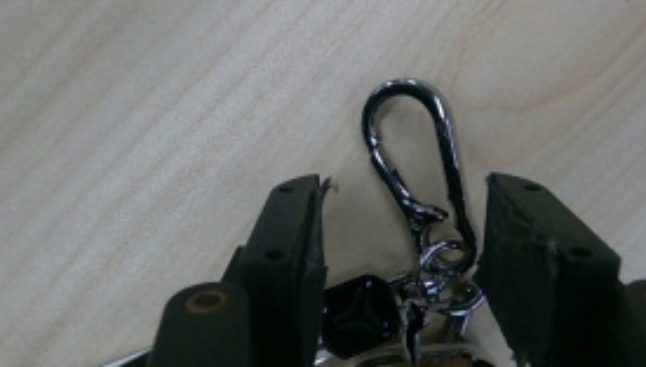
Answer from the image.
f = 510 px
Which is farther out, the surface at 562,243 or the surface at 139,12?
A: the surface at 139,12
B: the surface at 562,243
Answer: A: the surface at 139,12
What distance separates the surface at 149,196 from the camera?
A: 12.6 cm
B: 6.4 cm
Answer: A: 12.6 cm
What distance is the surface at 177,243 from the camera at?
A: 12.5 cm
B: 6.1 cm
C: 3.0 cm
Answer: A: 12.5 cm
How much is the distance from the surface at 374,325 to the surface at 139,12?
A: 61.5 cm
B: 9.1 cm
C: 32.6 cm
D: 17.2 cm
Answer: B: 9.1 cm
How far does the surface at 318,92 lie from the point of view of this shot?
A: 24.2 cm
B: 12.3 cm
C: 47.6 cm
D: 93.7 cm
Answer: B: 12.3 cm
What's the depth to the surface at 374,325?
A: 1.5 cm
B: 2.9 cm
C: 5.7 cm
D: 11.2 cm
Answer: D: 11.2 cm
